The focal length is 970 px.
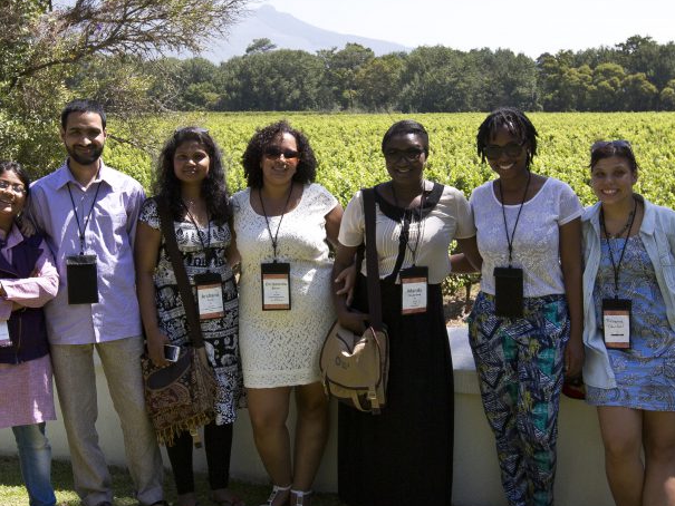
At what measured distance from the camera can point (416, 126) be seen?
3.92 m

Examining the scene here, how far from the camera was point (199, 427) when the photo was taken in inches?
164

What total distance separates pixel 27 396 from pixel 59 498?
3.14ft

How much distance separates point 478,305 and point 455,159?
1706cm

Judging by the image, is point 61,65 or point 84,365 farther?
point 61,65

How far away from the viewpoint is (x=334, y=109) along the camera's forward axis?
245ft

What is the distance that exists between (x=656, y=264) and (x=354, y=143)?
93.7 feet

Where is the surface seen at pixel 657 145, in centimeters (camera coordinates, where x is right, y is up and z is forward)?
(982, 330, 3013)

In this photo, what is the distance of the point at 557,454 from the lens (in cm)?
427

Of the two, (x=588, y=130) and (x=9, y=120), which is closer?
(x=9, y=120)

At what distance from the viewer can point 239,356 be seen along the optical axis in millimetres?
4197

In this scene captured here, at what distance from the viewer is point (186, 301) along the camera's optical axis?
4011mm

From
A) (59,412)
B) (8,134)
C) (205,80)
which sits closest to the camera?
(59,412)

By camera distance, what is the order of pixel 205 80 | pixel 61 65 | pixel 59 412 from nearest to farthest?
1. pixel 59 412
2. pixel 61 65
3. pixel 205 80

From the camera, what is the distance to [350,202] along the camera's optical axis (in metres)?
4.01

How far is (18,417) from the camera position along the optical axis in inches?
151

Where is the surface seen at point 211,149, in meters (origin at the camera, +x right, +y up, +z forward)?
(-0.53, 0.44, 4.08)

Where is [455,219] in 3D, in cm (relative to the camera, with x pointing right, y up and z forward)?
(49, 14, 401)

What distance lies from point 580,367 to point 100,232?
6.61ft

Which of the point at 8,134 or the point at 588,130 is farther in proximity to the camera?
the point at 588,130

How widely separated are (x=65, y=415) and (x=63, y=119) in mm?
1258

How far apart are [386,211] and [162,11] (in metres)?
9.95

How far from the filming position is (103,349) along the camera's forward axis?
4044 millimetres
